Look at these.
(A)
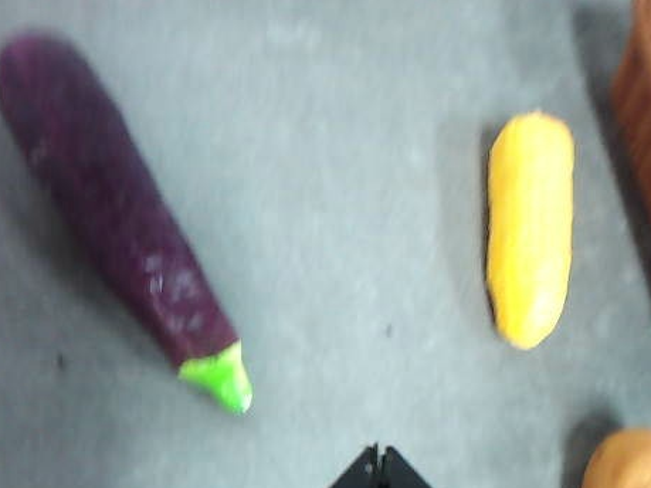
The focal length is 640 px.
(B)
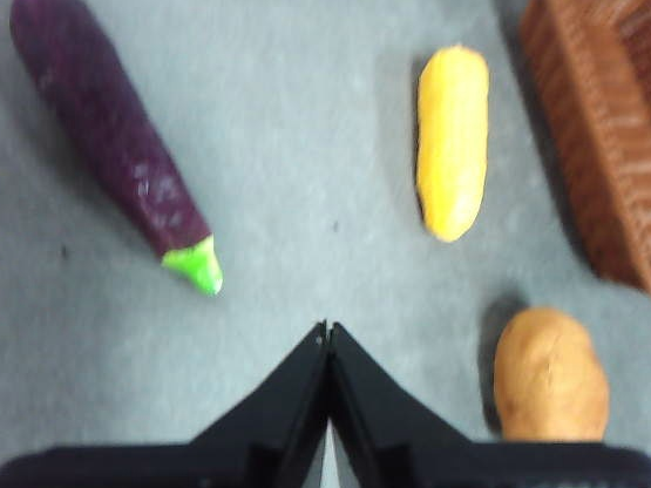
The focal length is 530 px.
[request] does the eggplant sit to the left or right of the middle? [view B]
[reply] Left.
